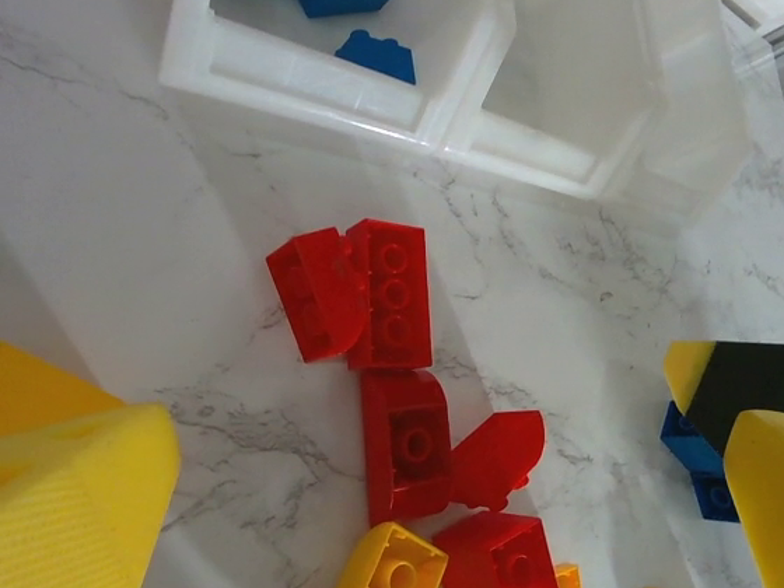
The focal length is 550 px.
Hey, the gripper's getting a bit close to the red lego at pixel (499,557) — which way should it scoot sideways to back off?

Left

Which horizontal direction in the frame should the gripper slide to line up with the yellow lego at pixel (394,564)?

Left

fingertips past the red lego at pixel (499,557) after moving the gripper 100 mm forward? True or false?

True

